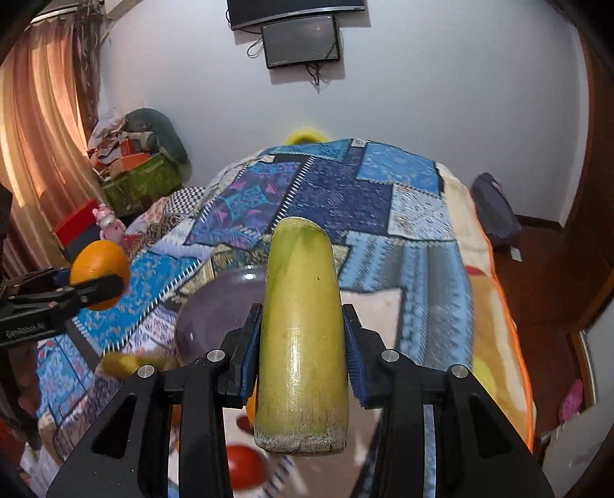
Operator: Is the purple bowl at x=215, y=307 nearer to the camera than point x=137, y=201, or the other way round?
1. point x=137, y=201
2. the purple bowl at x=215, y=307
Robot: 2. the purple bowl at x=215, y=307
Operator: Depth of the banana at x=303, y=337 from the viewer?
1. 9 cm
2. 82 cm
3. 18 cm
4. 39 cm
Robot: 1. 9 cm
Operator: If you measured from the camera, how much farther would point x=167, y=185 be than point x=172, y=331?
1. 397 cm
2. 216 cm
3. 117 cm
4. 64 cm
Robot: 3. 117 cm
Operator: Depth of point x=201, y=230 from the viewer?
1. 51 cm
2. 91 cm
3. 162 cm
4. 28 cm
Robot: 1. 51 cm
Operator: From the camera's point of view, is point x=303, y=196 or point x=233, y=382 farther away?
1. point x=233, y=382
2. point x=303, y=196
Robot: 2. point x=303, y=196
